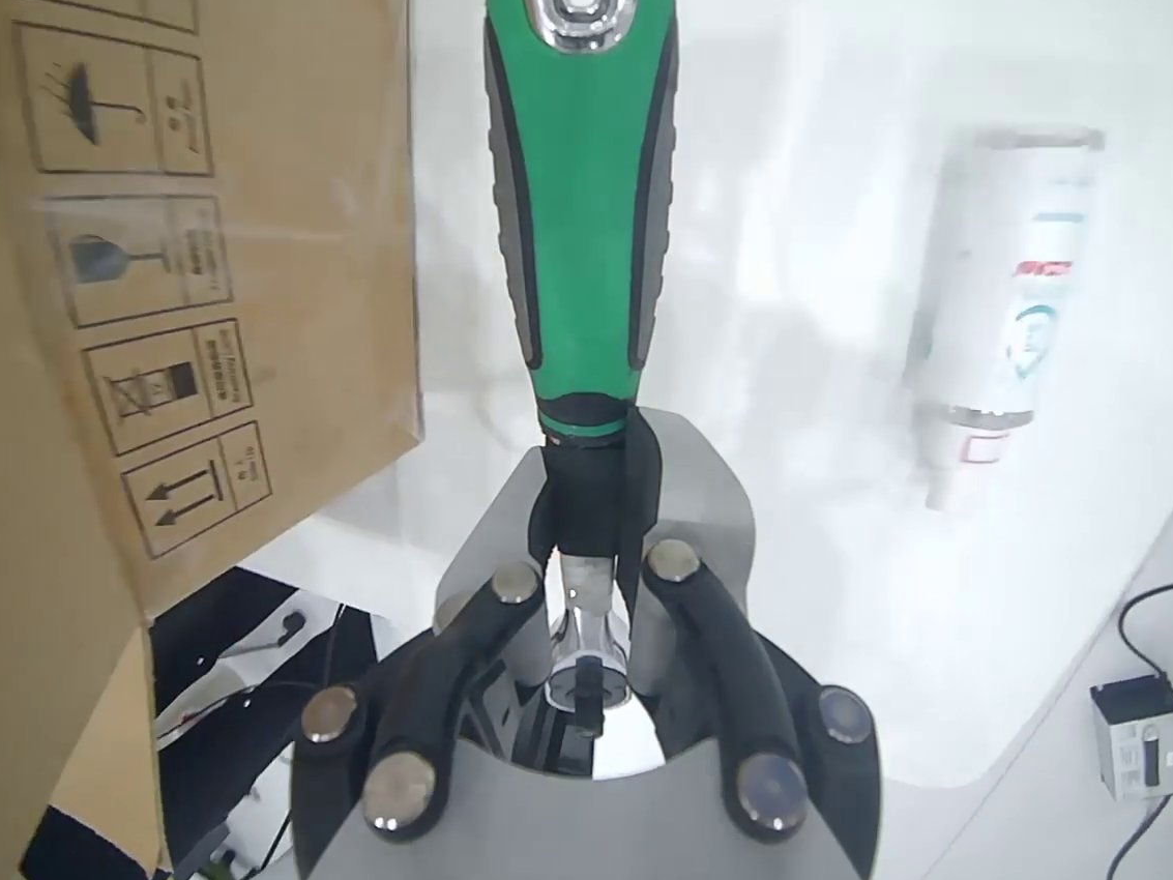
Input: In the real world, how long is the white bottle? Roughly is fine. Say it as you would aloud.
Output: Fifteen centimetres.
